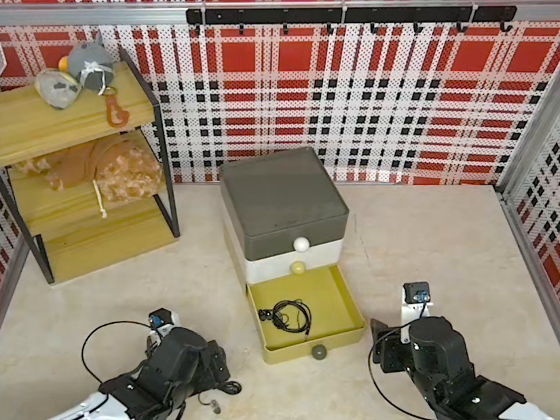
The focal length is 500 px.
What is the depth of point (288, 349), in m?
0.910
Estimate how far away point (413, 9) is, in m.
0.900
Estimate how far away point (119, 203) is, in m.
0.960
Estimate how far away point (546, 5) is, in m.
0.910
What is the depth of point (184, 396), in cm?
73.3
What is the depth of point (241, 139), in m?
1.198
